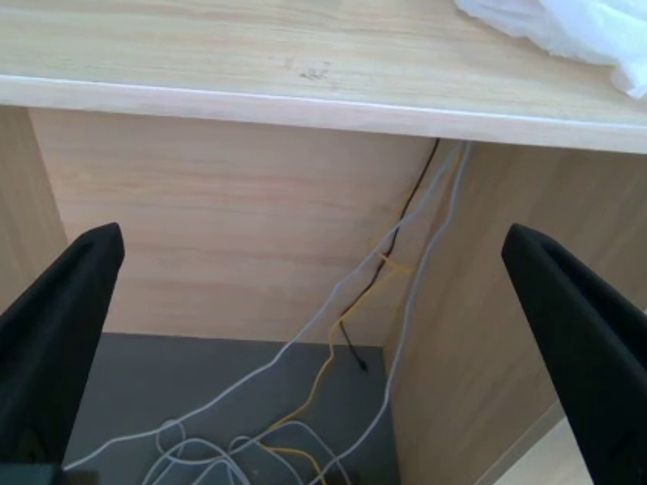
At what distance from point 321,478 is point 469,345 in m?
0.487

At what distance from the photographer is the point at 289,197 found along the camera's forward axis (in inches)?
37.93

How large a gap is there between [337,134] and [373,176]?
0.109 metres

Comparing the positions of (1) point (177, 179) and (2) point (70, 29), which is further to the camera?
(1) point (177, 179)

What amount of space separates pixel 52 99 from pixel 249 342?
1024mm

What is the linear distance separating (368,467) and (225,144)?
2.513 feet

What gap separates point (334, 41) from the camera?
1.193ft

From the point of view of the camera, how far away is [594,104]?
0.339 metres

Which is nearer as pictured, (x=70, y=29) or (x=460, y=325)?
(x=70, y=29)

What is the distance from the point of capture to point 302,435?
44.24 inches

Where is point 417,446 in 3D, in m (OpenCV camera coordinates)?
(0.187, 0.415, 1.020)

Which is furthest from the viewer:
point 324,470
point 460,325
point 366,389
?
point 366,389

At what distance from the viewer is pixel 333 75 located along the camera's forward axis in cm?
32.6

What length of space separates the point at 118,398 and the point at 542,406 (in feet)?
2.932

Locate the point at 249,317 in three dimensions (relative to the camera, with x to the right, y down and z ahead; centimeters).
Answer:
(-18.5, 18.7, 121.3)

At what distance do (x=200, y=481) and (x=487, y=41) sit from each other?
99.5 cm

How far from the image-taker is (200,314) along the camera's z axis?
1203 mm

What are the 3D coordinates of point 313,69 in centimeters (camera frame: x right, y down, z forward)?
(-0.8, -11.2, 32.8)

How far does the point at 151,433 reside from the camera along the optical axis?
106.9 cm

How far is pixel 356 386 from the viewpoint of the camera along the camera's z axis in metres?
1.220

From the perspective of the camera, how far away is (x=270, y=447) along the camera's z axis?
109.4 cm

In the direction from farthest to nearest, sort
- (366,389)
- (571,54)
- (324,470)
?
1. (366,389)
2. (324,470)
3. (571,54)
